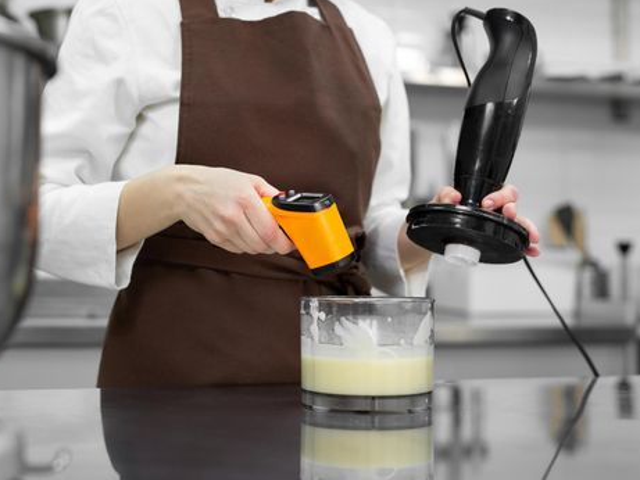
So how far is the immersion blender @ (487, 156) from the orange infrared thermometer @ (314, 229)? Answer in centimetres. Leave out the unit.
25.5
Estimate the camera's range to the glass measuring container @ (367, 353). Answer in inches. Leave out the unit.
50.1
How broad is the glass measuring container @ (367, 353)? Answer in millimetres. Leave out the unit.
126
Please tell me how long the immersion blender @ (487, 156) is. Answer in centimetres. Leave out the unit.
27.6
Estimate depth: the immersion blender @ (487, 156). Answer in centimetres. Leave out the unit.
144.8
